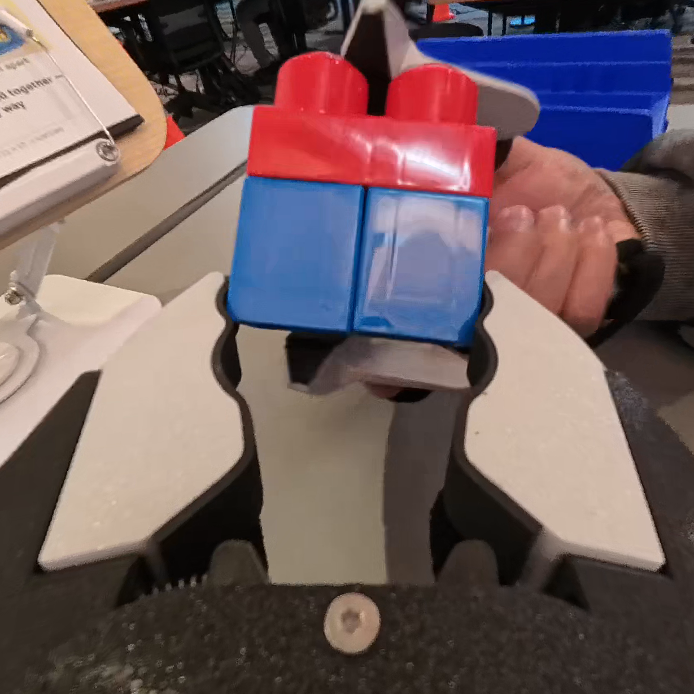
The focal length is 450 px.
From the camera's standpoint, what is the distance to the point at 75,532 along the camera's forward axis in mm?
65

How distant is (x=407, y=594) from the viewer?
54 mm

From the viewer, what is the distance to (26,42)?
0.246 meters

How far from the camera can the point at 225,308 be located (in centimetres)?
11.2

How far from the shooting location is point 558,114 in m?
0.283

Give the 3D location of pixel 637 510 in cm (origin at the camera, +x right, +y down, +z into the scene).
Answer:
(4.1, 2.2, 6.6)

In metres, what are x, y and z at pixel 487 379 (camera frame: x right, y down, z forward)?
(0.028, 0.006, 0.089)

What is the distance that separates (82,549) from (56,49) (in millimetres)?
310

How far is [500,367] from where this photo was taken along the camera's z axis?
0.090 meters

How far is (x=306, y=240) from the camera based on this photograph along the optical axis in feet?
0.363

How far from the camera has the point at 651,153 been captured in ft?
0.759

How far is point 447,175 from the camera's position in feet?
0.361

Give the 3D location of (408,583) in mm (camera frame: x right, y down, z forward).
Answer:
(26, 97, 200)
